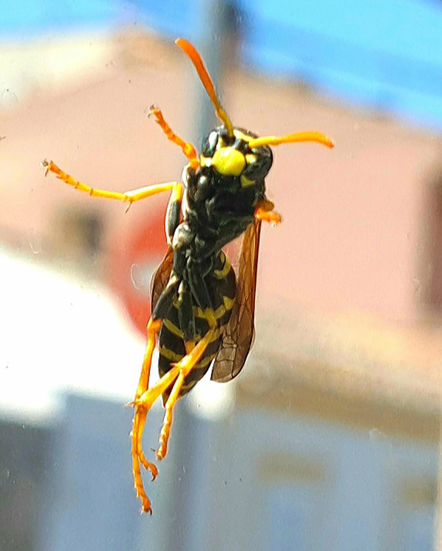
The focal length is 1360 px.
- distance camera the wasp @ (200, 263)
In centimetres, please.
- 6.8 centimetres
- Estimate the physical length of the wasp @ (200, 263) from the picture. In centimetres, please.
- 2.3 centimetres
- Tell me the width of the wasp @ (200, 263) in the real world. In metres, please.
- 0.011 metres
